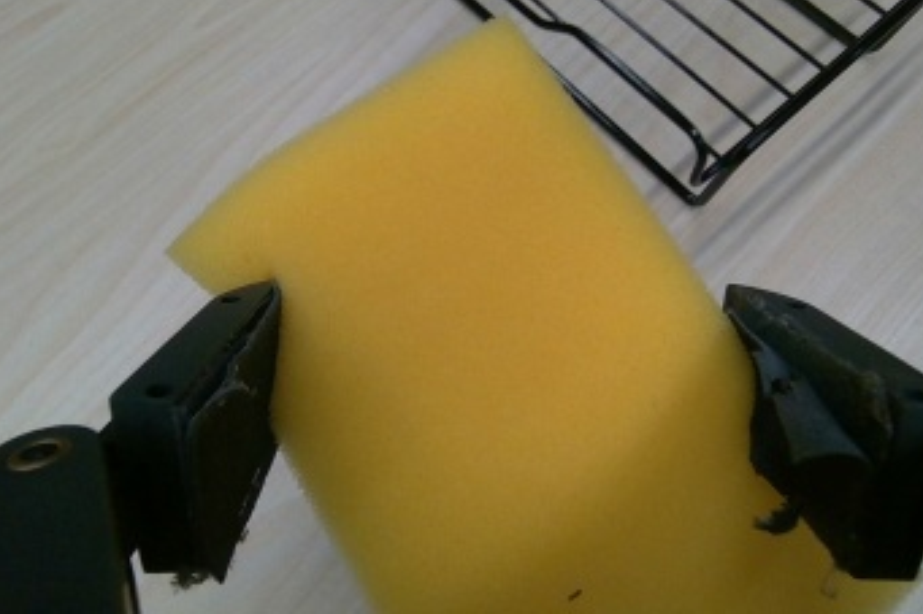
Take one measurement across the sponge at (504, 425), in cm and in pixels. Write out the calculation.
Actual size ≈ 7.5 cm
Edge pixels: (331, 534), (710, 297)
Apparent size = √((710 - 331)² + (534 - 297)²) = 447 px
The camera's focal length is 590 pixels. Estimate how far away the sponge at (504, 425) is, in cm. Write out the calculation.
Distance = focal length × actual size / apparent size = 590 × 7.5 / 447 = 9.9 cm
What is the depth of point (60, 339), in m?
0.214
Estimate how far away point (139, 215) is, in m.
0.229
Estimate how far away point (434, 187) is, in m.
0.105
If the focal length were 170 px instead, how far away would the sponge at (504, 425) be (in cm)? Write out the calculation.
Distance = focal length × actual size / apparent size = 170 × 7.5 / 447 = 2.9 cm
